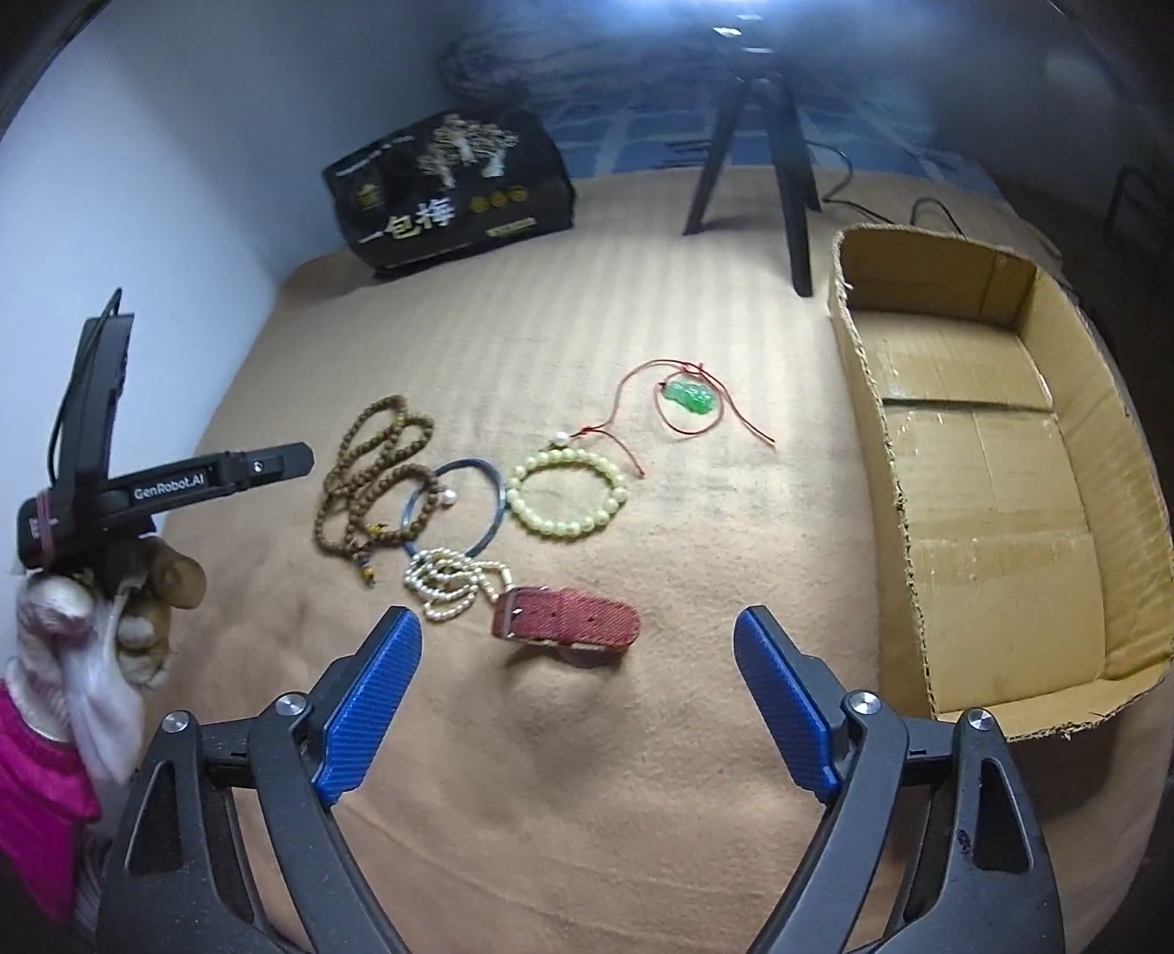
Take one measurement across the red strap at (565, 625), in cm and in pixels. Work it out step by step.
True size ~ 2.1 cm
Endpoints: (563, 647), (571, 589)
Size in the image = sqrt((571 - 563)**2 + (647 - 589)**2) = 59 px
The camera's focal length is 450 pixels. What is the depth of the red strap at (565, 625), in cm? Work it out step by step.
Distance = focal length * true size / size in the image = 450 * 2.1 / 59 = 16.0 cm
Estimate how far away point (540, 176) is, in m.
0.334
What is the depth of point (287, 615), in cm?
26.1
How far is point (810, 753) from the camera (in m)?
0.064
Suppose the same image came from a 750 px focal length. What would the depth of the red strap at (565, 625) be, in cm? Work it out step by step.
Distance = focal length * true size / size in the image = 750 * 2.1 / 59 = 26.7 cm
